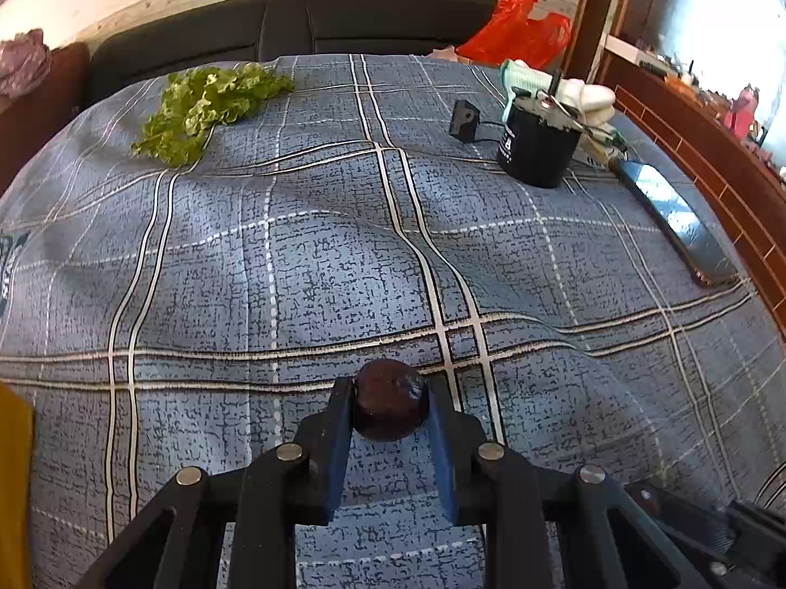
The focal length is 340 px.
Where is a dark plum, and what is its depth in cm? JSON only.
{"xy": [390, 406], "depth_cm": 10.5}
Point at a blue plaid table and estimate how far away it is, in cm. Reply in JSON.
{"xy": [310, 260], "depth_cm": 15.1}
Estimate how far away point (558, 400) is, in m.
0.12
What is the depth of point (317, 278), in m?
0.15
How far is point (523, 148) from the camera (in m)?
0.21
